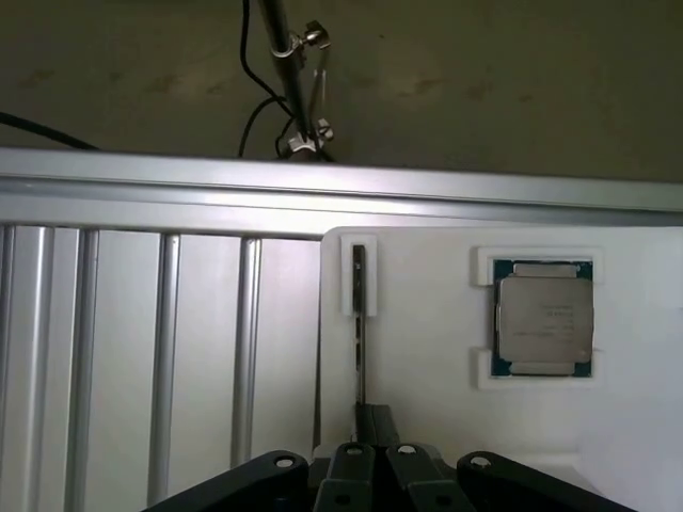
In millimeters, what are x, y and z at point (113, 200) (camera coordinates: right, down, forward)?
(-113, -30, 207)

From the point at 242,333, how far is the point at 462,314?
107 mm

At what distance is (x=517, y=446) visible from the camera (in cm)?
19.6

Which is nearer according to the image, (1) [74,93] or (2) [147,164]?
(2) [147,164]

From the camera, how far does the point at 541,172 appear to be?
1.090 meters

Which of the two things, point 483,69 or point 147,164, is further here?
point 483,69

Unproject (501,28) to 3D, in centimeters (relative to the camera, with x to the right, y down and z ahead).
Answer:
(43.1, -62.6, 111.7)

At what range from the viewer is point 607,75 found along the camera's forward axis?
111.8 centimetres

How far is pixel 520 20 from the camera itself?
112.0cm

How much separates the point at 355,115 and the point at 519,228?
0.965 m

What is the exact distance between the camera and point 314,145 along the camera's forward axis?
27.05 inches

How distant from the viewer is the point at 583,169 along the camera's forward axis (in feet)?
3.586

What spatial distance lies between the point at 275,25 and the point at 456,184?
0.233 metres

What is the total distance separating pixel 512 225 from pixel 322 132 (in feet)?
1.751

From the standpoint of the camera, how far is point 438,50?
110.9 cm

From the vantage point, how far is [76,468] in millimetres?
203

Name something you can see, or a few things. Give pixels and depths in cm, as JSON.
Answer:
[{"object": "processor chip", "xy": [541, 319], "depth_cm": 18.5}, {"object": "white holder tray", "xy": [427, 416], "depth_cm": 19.6}, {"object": "ram", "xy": [361, 319], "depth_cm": 17.7}]
